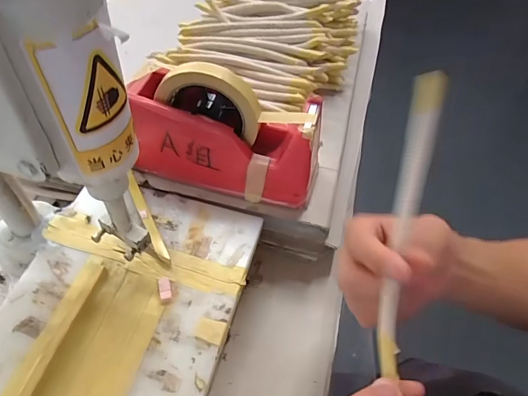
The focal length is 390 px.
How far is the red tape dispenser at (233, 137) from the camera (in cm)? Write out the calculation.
Endpoints: (128, 98), (318, 148)
Actual size ≈ 19.5 cm
Apparent size = √((318 - 128)² + (148 - 98)²) = 196 px
Depth = focal length × actual size / apparent size = 390 × 19.5 / 196 = 38.8 cm
